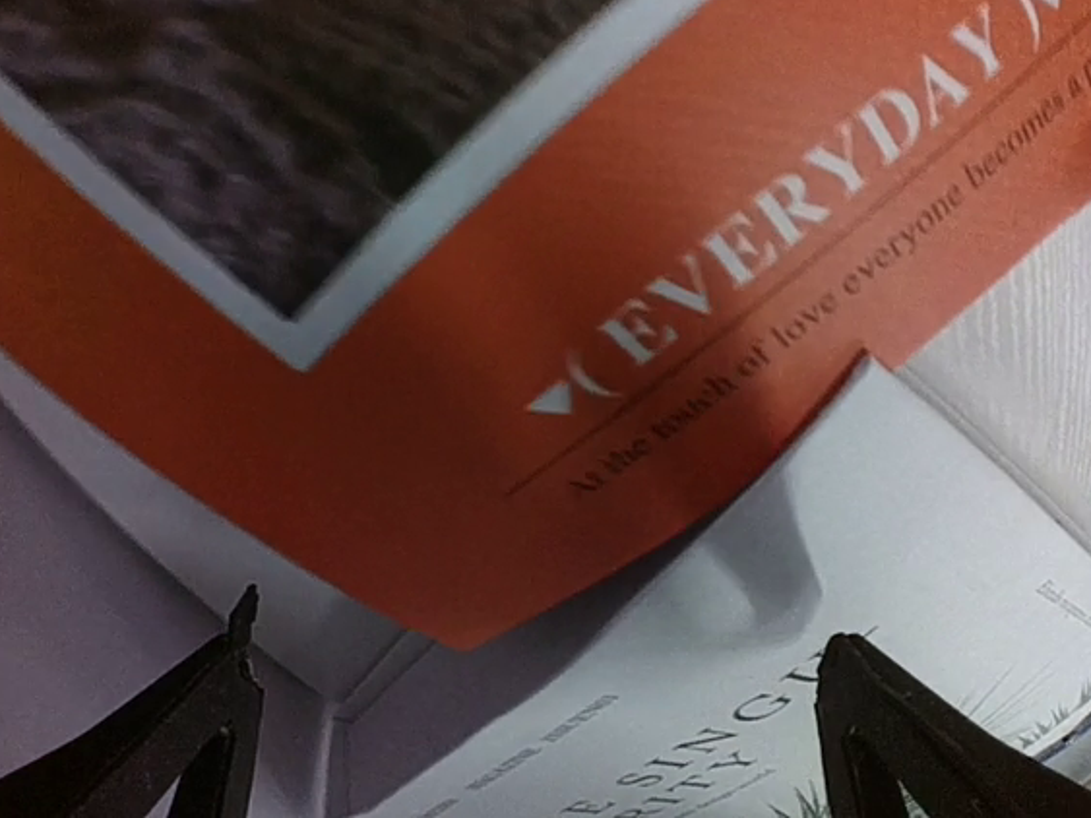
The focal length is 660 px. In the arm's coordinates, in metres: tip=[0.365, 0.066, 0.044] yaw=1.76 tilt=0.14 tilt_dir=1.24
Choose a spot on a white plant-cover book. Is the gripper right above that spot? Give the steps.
White plant-cover book: at (659, 702)
Going straight down, the gripper lands at: (538, 650)
Gap right in the picture: about 0.022 m
Gap up in the picture: about -0.018 m
Picture right, in the arm's axes = (cos(yaw), sin(yaw)) = (cos(1.76), sin(1.76)) = (-0.188, 0.982)
Picture up, in the arm's axes = (-sin(yaw), cos(yaw)) = (-0.982, -0.188)
Move = gap right * picture right + gap up * picture up = 0.022 * (-0.188, 0.982) + (-0.018) * (-0.982, -0.188) = (0.014, 0.025) m
Goal = tip + move = (0.365, 0.066) + (0.014, 0.025) = (0.379, 0.091) m
Length of the move = sqrt(0.014^2 + 0.025^2) = 0.029 m
Lined up (within 0.02 m)? 0.029 >= 0.02, so no
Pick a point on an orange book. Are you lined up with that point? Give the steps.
Orange book: at (460, 245)
Going straight down, the gripper lands at: (538, 650)
Gap right in the picture: about -0.006 m
Gap up in the picture: about 0.068 m
Picture right, in the arm's axes = (cos(yaw), sin(yaw)) = (cos(1.76), sin(1.76)) = (-0.188, 0.982)
Picture up, in the arm's axes = (-sin(yaw), cos(yaw)) = (-0.982, -0.188)
Move = gap right * picture right + gap up * picture up = -0.006 * (-0.188, 0.982) + 0.068 * (-0.982, -0.188) = (-0.066, -0.019) m
Goal = tip + move = (0.365, 0.066) + (-0.066, -0.019) = (0.299, 0.047) m
Length of the move = sqrt((-0.066)^2 + (-0.019)^2) = 0.069 m
Lined up (within 0.02 m)? 0.069 >= 0.02, so no
